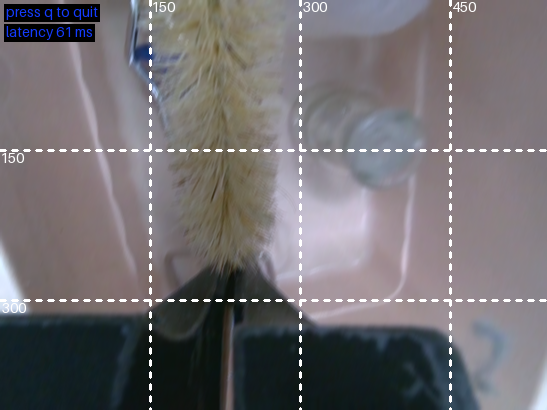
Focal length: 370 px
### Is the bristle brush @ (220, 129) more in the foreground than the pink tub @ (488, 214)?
Yes.

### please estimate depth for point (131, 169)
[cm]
22.2 cm.

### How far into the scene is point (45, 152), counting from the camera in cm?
12.7 cm.

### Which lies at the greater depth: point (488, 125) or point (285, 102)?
Point (285, 102).

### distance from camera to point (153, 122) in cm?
22.1 cm.

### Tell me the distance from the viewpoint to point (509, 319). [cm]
18.7 cm.

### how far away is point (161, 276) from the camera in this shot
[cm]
25.8 cm.

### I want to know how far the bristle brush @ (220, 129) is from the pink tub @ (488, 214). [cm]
15.7 cm.

